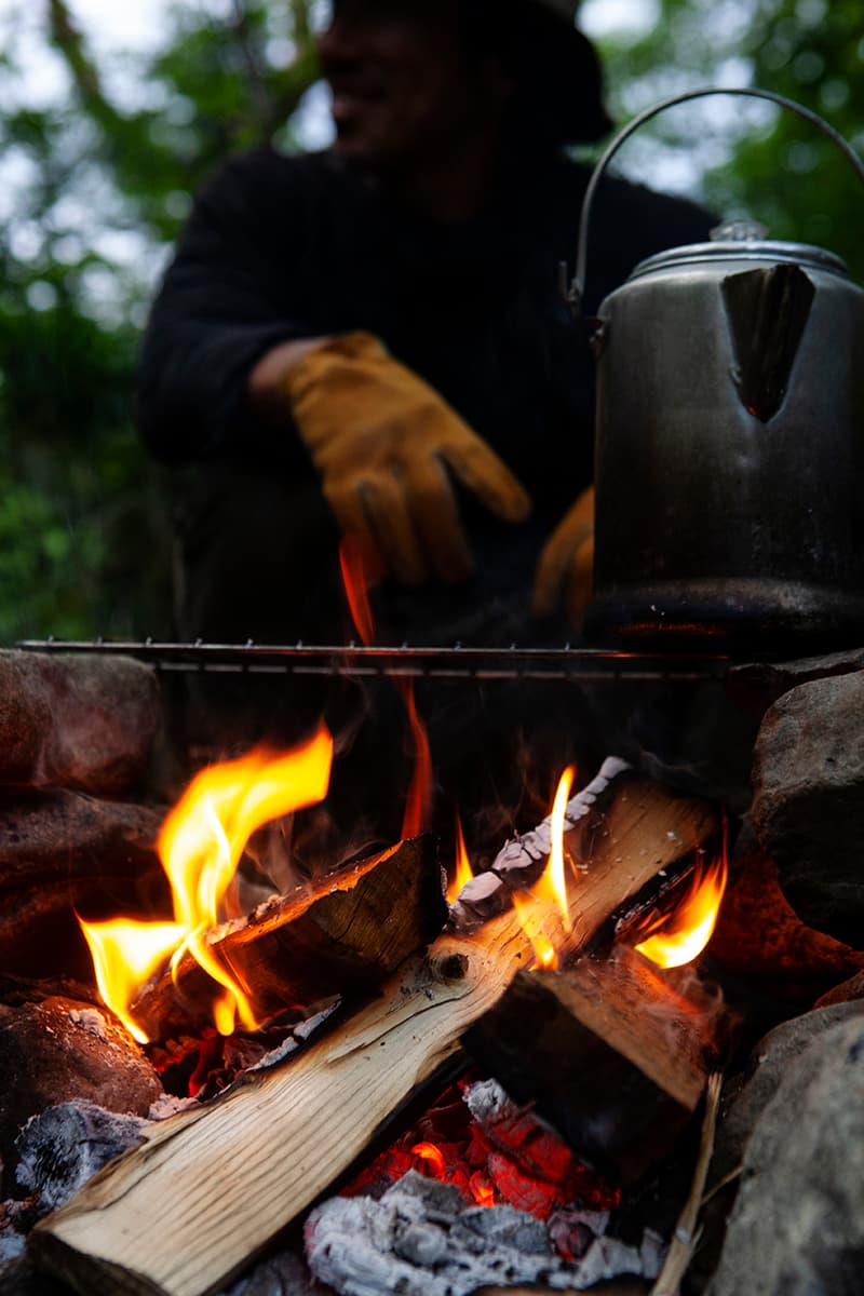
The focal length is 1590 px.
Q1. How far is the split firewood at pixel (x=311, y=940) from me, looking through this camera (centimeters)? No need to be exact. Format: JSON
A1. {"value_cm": 91}

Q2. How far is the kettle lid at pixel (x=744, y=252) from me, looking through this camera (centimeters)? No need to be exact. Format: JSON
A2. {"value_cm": 105}

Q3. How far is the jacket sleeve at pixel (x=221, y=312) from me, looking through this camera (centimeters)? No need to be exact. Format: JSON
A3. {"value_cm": 152}

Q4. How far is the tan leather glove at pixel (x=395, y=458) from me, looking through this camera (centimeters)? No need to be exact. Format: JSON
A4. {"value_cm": 127}

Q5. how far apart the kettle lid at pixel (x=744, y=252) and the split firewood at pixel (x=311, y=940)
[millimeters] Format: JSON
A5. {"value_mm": 526}

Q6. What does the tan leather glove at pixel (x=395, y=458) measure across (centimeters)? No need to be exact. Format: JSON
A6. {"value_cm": 12}

